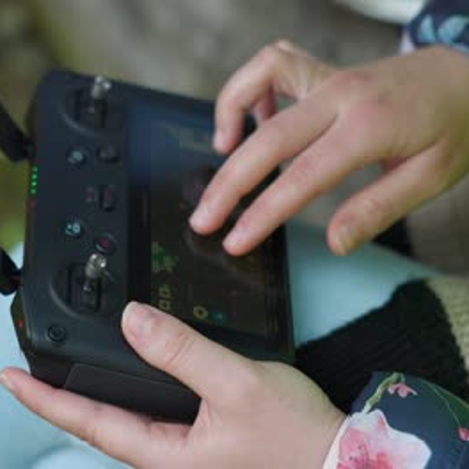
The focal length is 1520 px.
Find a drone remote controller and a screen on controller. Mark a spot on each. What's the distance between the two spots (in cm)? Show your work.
Drone remote controller: pixel (116, 237), depth ~ 72.7 cm
Screen on controller: pixel (183, 251), depth ~ 73.8 cm
Offset across the image ~ 3.4 cm
Depth offset = 73.8 - 72.7 = 1.1 cm
Distance = sqrt(offset across the image**2 + depth offset**2) = sqrt(3.4**2 + 1.1**2) = 3.6 cm
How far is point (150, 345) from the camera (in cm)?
67.4
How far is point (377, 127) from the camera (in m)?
0.77
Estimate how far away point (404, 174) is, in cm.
78.2
